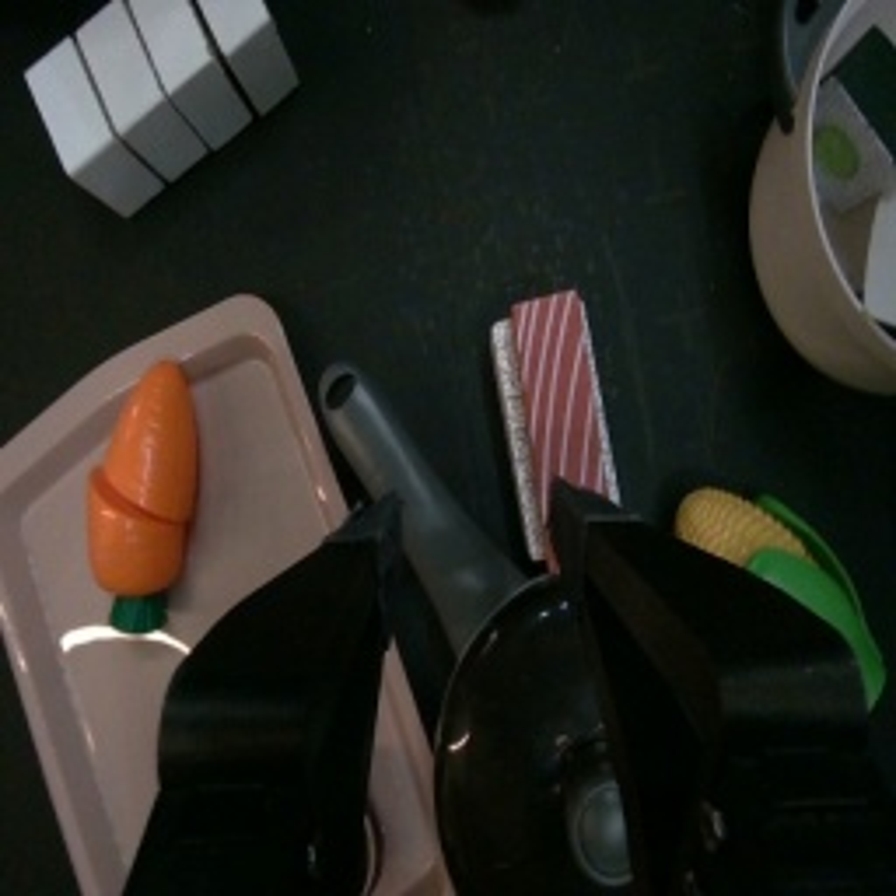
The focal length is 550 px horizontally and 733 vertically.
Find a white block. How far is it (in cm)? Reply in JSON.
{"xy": [155, 89], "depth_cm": 21.4}
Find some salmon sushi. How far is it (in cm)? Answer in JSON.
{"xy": [561, 397], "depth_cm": 20.5}
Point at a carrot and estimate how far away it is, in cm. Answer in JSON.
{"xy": [148, 474], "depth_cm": 21.5}
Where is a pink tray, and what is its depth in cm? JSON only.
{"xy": [71, 701], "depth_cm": 23.9}
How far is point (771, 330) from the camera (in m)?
0.230
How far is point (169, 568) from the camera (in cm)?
22.4
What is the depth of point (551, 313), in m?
0.206
